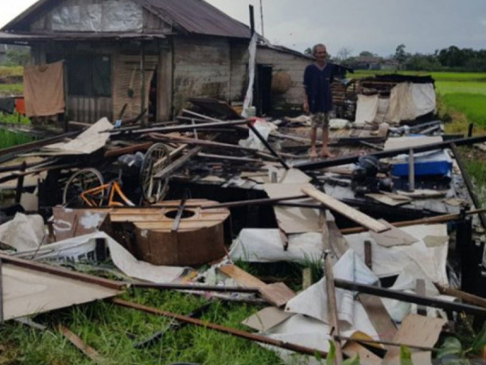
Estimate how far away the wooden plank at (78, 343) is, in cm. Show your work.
Edges: (58, 326), (102, 362)
Physical size ≈ 46.3 cm
Apparent size = sqrt((102 - 58)^2 + (362 - 326)^2) = 57 px
Focal length ≈ 460 px
Distance = focal length * physical size / apparent size = 460 * 46.3 / 57 = 373.6 cm
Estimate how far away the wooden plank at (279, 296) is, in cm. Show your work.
Edges: (264, 284), (285, 305)
Physical size ≈ 26.2 cm
Apparent size = sqrt((285 - 264)^2 + (305 - 284)^2) = 30 px
Distance = focal length * physical size / apparent size = 460 * 26.2 / 30 = 401.7 cm
